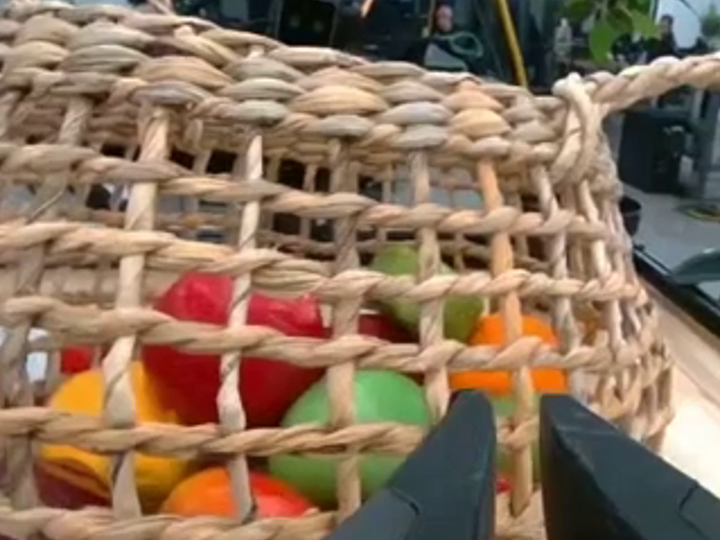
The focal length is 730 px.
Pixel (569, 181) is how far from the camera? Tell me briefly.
Measured from the camera, pixel (569, 181) is 227 millimeters away.
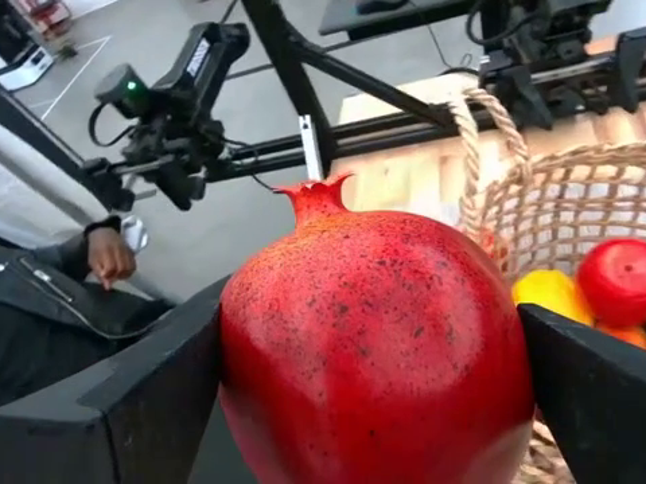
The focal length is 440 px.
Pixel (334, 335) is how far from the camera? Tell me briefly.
Measured from the camera, pixel (334, 335) is 82 millimeters away.
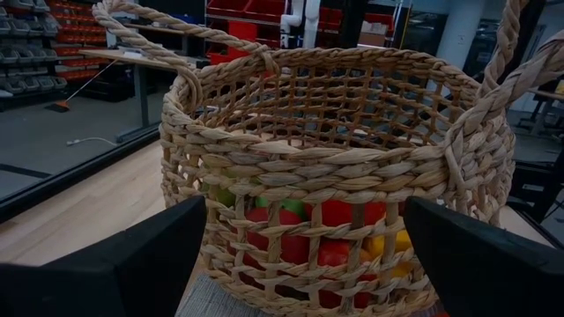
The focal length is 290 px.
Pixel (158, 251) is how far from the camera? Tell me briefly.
Measured from the camera, pixel (158, 251) is 73 millimeters away.
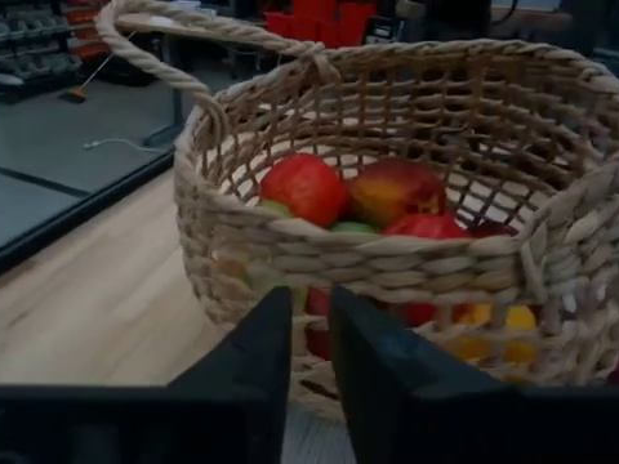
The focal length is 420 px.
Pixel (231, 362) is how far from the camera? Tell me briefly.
Measured from the camera, pixel (231, 362) is 65 millimeters away.
